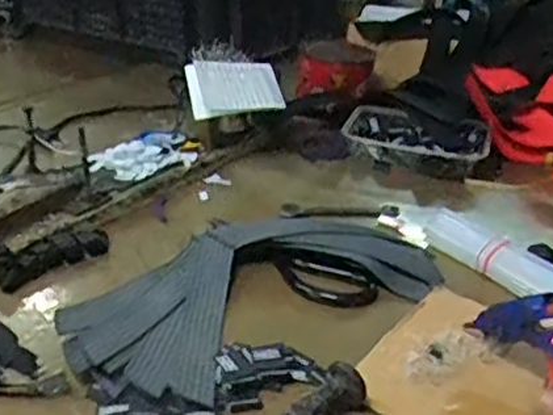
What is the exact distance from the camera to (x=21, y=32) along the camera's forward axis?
1370 mm

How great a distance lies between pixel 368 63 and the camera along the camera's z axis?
1106 mm

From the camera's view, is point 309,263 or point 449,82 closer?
point 309,263

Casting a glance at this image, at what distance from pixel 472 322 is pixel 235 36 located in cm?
71.9

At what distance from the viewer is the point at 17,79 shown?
4.576 ft

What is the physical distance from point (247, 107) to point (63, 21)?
0.620 m

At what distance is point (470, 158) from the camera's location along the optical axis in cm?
85.7

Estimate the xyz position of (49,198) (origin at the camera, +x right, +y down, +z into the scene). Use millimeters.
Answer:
(-216, -8, 722)

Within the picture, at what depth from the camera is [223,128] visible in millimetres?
900

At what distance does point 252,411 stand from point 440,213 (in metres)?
0.324

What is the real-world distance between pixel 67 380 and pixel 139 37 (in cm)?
85.3

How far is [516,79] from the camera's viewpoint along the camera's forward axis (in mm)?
1012

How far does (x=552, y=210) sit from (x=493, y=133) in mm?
145

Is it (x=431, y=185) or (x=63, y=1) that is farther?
(x=63, y=1)

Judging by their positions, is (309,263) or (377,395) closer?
(377,395)

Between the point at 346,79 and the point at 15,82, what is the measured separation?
2.270 ft

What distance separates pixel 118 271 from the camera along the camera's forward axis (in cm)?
69.1

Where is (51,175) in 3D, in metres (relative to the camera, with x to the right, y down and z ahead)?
(-0.221, -0.032, 0.746)

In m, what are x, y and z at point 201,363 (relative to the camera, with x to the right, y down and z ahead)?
(-0.055, 0.115, 0.559)

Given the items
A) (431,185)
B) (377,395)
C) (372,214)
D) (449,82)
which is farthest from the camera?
(449,82)

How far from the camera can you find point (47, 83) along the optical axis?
1.373 m

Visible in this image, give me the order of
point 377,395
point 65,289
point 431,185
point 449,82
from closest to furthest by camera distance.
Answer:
point 377,395 < point 65,289 < point 431,185 < point 449,82

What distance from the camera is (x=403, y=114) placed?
3.123 feet
